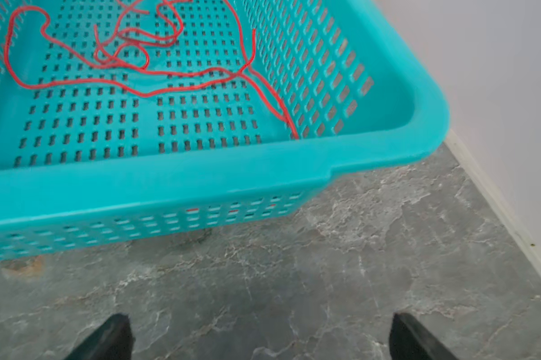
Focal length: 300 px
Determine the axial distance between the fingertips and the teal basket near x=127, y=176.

0.011 meters

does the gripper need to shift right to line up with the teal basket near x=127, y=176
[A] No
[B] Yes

A

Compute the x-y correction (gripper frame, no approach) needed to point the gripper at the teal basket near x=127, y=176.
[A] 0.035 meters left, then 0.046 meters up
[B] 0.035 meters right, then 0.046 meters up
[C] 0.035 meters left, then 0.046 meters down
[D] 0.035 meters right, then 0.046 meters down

A

